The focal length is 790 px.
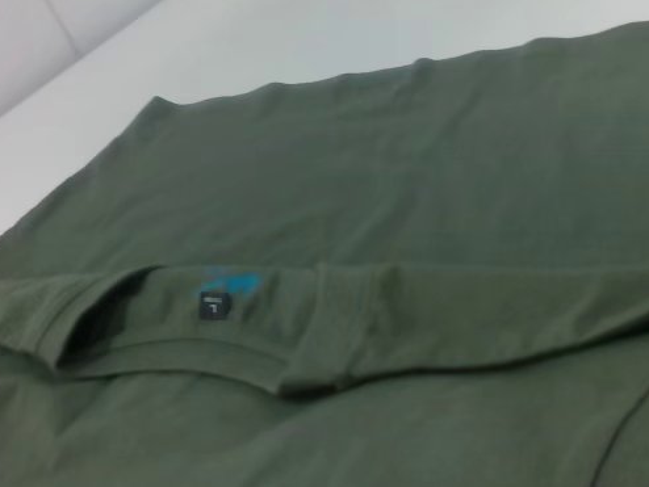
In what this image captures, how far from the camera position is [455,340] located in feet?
1.082

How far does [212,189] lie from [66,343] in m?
0.160

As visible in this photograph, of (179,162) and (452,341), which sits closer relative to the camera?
(452,341)

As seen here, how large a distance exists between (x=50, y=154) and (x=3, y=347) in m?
0.350

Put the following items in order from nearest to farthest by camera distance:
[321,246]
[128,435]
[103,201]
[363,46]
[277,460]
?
[277,460]
[128,435]
[321,246]
[103,201]
[363,46]

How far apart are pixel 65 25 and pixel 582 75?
0.771 metres

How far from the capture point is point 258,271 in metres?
0.428

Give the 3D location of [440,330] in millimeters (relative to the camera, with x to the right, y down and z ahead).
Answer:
(49, 37, 337)

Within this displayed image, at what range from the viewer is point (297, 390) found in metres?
0.340

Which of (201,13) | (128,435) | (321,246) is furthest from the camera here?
(201,13)

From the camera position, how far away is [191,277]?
444 mm

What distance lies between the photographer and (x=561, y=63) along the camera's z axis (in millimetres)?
502

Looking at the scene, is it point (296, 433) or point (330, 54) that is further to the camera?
point (330, 54)

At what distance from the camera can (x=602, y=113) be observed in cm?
43.4

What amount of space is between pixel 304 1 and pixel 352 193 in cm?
46.7

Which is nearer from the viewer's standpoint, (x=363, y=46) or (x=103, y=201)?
(x=103, y=201)

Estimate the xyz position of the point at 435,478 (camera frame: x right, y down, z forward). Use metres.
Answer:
(0.038, 0.081, 0.272)

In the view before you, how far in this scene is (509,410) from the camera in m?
0.291

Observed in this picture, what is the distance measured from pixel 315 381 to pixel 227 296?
9.7cm

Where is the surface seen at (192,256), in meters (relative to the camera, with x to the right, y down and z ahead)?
(-0.078, 0.008, 0.471)

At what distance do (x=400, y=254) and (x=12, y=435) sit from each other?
0.207m

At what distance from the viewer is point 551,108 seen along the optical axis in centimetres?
46.0

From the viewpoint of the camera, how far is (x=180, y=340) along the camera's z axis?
0.402 m
